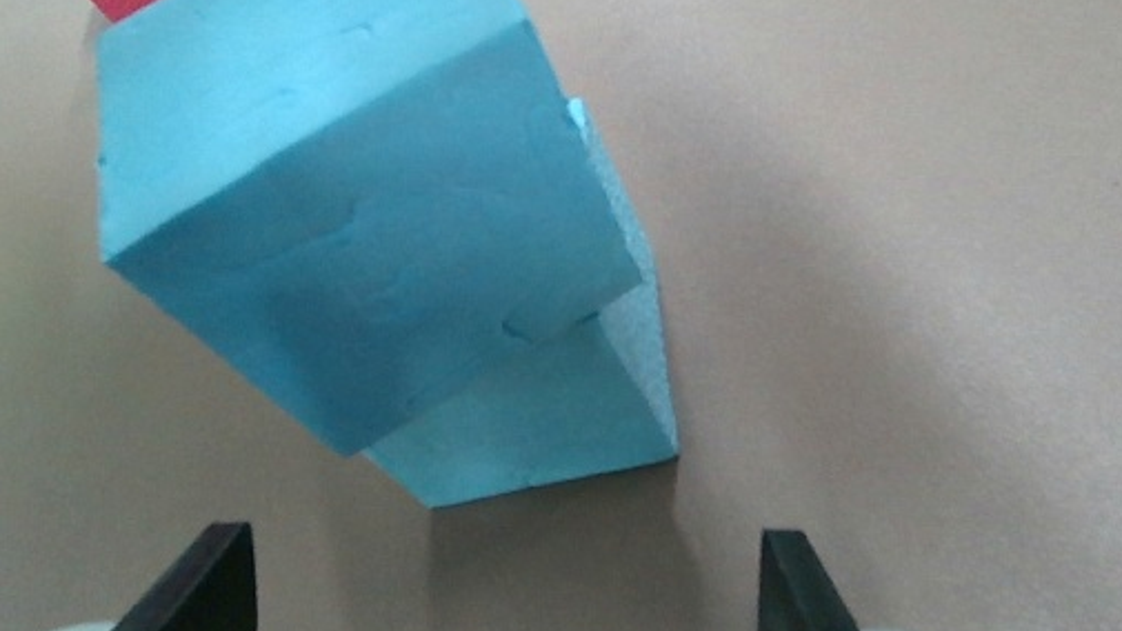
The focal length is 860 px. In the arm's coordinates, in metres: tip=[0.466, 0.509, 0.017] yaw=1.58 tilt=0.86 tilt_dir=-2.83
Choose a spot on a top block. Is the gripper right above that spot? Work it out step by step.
Top block: at (349, 214)
Where the gripper would land: (564, 590)
Error right in the image ≈ 0.008 m, after correcting for the viewing angle (in raw pixels, the point is left of the landing spot)
Error up in the image ≈ 0.016 m
Image right, in the arm's axes = (cos(yaw), sin(yaw)) = (cos(1.58), sin(1.58)) = (-0.009, 1.000)
Image up, in the arm's axes = (-sin(yaw), cos(yaw)) = (-1.000, -0.009)
Move = error right · image right + error up · image up = 0.008 · (-0.009, 1.000) + 0.016 · (-1.000, -0.009) = (-0.016, 0.008) m
New position = tip + move = (0.466, 0.509) + (-0.016, 0.008) = (0.450, 0.517) m
Distance to move = √((-0.016)² + 0.008²) = 0.018 m
Lined up (within 0.02 m)? 0.018 < 0.02, so yes
